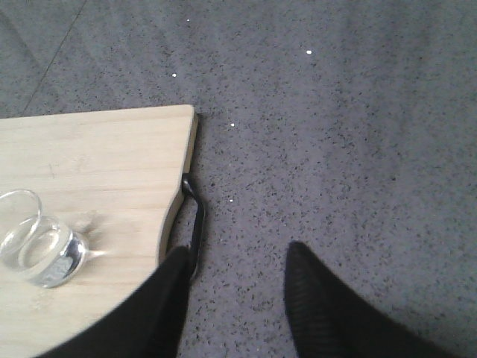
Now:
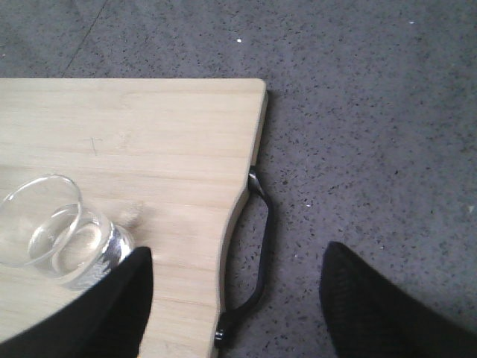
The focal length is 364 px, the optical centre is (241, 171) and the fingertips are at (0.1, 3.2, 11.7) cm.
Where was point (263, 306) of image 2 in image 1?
[196, 281]
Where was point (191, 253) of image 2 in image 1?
[135, 245]
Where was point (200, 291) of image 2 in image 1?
[143, 274]
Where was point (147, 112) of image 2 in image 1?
[97, 139]
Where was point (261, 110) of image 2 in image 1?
[191, 129]
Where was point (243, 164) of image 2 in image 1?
[176, 172]
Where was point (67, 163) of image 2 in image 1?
[29, 187]
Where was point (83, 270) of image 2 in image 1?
[47, 266]
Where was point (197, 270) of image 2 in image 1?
[140, 258]
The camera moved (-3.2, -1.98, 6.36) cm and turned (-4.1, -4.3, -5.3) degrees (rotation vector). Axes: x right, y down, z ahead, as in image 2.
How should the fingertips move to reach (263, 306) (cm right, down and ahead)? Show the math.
Same point in image 1: (196, 281)
Lens distortion: small
Without the rotation = (196, 281) rotated by (4.1, 4.3, 5.3) degrees = (216, 249)
Disparity in y = 249 − 306 = -57 px
Pixels from centre = 249 − 171 = 78 px
Depth = (focal length × move down − pixels from centre × move ahead) / disparity = (364 × (-1.98) − 78 × 6.36) / (-57) = (-720.72 − 496.08) / (-57) = -1216.8 / (-57) = 21.3 cm
Right of the camera = (x − centre x) × depth / focal length = (263 − 241) × 21.3 / 364 = 1.3 cm
Down from the camera = (y − centre y) × depth / focal length = (306 − 171) × 21.3 / 364 = 7.9 cm
From the fingertips = (right, down, depth) − fingertips = (1.3, 7.9, 21.3) − (0.1, 3.2, 11.7) = (1.2, 4.7, 9.6) cm
Between the fingers? no
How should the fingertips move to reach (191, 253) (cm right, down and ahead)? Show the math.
Same point in image 1: (135, 245)
Lens distortion: small
Without the rotation = (135, 245) rotated by (4.1, 4.3, 5.3) degrees = (160, 209)
Disparity in y = 209 − 253 = -44 px
Pixels from centre = 209 − 171 = 38 px
Depth = (focal length × move down − pixels from centre × move ahead) / disparity = (364 × (-1.98) − 38 × 6.36) / (-44) = (-720.72 − 241.68) / (-44) = -962.4 / (-44) = 21.9 cm
Right of the camera = (x − centre x) × depth / focal length = (191 − 241) × 21.9 / 364 = -3.0 cm
Down from the camera = (y − centre y) × depth / focal length = (253 − 171) × 21.9 / 364 = 4.9 cm
From the fingertips = (right, down, depth) − fingertips = (-3.0, 4.9, 21.9) − (0.1, 3.2, 11.7) = (-3.1, 1.7, 10.2) cm
Between the fingers? no
